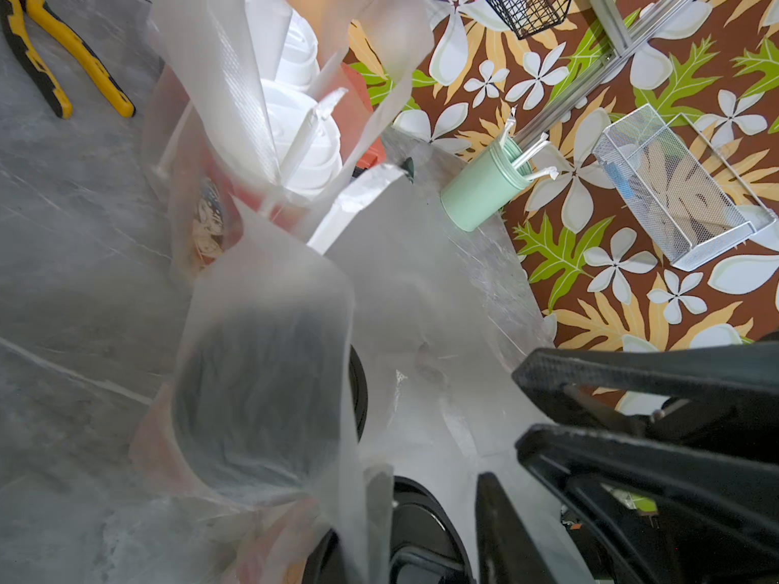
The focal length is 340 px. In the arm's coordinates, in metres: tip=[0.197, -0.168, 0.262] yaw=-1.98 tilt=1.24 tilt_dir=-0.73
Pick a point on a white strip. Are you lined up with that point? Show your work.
White strip: pixel (30, 356)
Spot straight below the gripper: (197, 545)
Gap right in the picture ≈ -0.137 m
Gap up in the picture ≈ 0.095 m
Picture right, in the arm's axes = (cos(yaw), sin(yaw)) = (cos(-1.98), sin(-1.98)) = (-0.398, -0.917)
Picture up, in the arm's axes = (-sin(yaw), cos(yaw)) = (0.917, -0.398)
Move = gap right · picture right + gap up · picture up = -0.137 · (-0.398, -0.917) + 0.095 · (0.917, -0.398) = (0.142, 0.088) m
New position = tip + move = (0.197, -0.168) + (0.142, 0.088) = (0.339, -0.080) m
Length of the move = √(0.142² + 0.088²) = 0.167 m
Lined up (within 0.02 m)? 0.167 ≥ 0.02, so no
